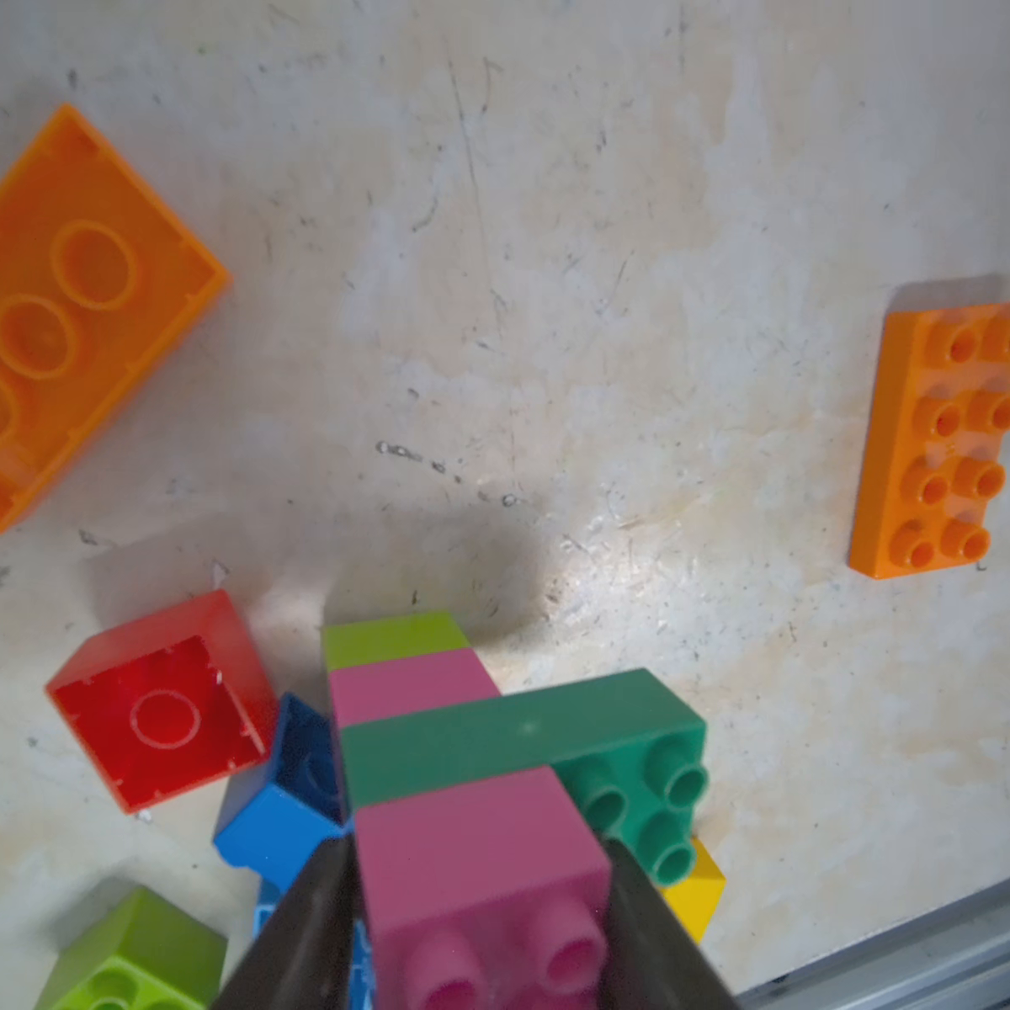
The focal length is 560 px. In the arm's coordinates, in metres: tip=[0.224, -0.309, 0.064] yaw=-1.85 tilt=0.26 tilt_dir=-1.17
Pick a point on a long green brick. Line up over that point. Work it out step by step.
Long green brick: pixel (409, 636)
Spot straight below the gripper: (413, 681)
Offset right in the picture ≈ -0.002 m
Offset up in the picture ≈ 0.018 m
Picture right, in the arm's axes = (cos(yaw), sin(yaw)) = (cos(-1.85), sin(-1.85)) = (-0.276, -0.961)
Picture up, in the arm's axes = (-sin(yaw), cos(yaw)) = (0.961, -0.276)
Move = offset right × picture right + offset up × picture up = -0.002 × (-0.276, -0.961) + 0.018 × (0.961, -0.276) = (0.018, -0.003) m
Target = tip + move = (0.224, -0.309) + (0.018, -0.003) = (0.242, -0.312) m
Length of the move = √(0.018² + (-0.003)²) = 0.018 m
Lined up already (within 0.02 m)? 0.018 < 0.02, so yes
